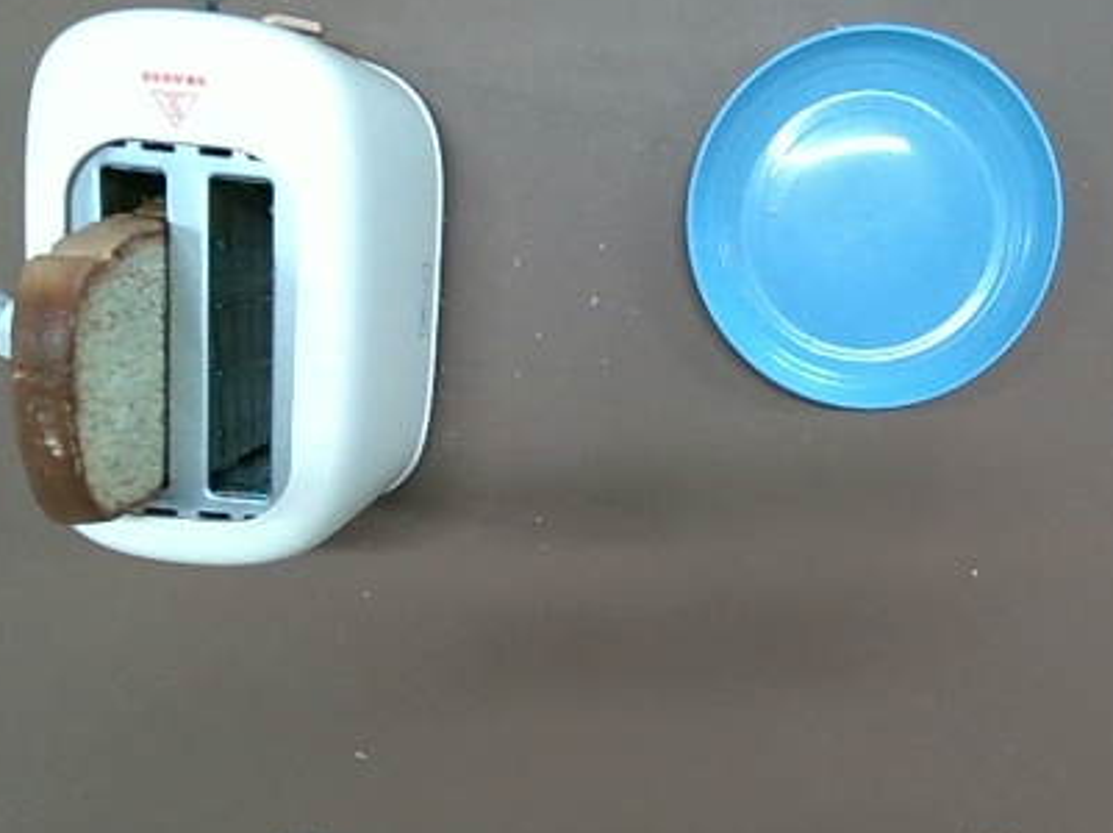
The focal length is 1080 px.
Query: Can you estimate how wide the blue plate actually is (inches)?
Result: Around 7.8 inches
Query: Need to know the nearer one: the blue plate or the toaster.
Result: The toaster
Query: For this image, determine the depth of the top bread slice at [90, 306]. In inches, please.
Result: Around 14.4 inches
